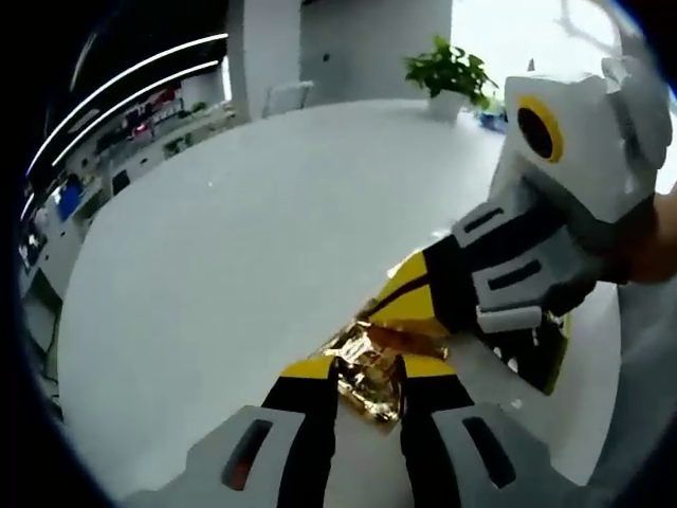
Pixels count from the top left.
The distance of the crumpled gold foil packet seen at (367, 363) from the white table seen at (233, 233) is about 18.9 centimetres.
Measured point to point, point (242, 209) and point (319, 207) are 10.0 centimetres apart.
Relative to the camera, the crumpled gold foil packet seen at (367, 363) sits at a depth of 12.2 centimetres.
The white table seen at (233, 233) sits 21.2 centimetres from the camera.
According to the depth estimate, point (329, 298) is 15.9 centimetres from the camera.
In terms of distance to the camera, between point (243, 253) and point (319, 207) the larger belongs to point (319, 207).
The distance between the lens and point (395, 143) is 41.4 centimetres.
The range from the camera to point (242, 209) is 24.3 centimetres.
